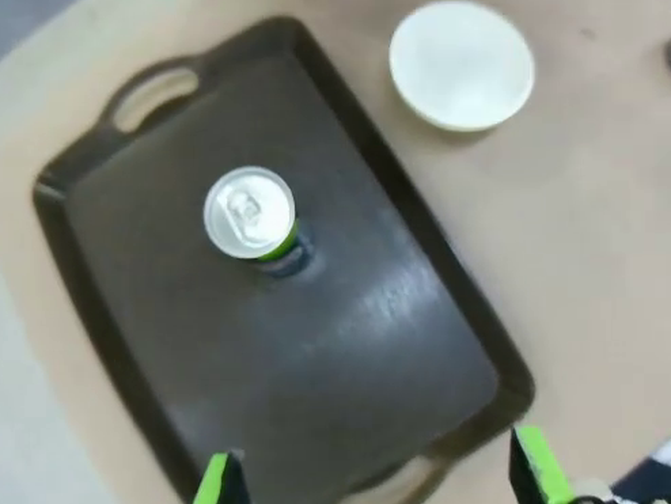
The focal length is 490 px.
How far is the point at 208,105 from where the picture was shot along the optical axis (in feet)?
1.287

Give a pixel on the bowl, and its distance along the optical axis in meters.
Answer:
(462,64), 0.352 meters

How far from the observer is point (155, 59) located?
1.314ft

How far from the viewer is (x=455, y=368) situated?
0.371 meters

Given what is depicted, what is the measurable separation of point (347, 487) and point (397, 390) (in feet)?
0.279

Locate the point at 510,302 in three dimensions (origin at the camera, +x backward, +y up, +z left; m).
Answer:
(-0.379, -0.040, -0.141)

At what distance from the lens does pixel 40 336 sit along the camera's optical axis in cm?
36.9

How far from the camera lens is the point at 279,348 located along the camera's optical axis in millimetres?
365

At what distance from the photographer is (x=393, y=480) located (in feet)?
1.178

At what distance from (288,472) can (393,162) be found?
0.252 metres

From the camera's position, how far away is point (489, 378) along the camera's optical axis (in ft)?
1.220

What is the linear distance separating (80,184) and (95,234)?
47 mm

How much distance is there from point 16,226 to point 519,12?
0.513 meters

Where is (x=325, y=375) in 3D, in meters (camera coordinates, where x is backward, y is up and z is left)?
(-0.363, -0.093, 0.008)

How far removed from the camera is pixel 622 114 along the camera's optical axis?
1.328ft
